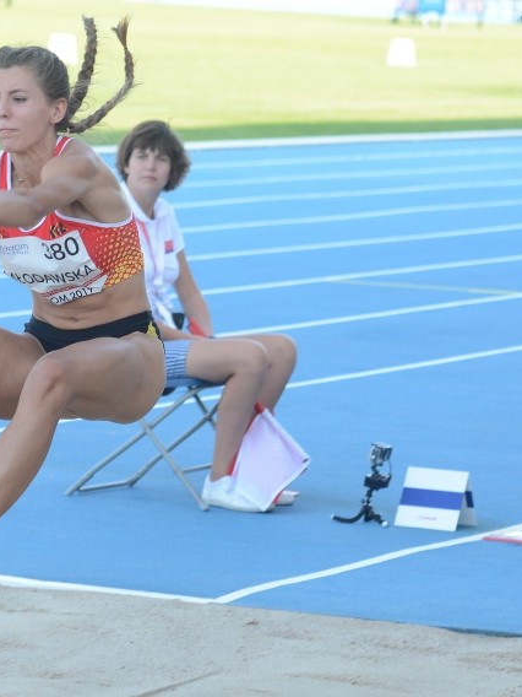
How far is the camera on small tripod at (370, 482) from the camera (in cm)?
1381.2
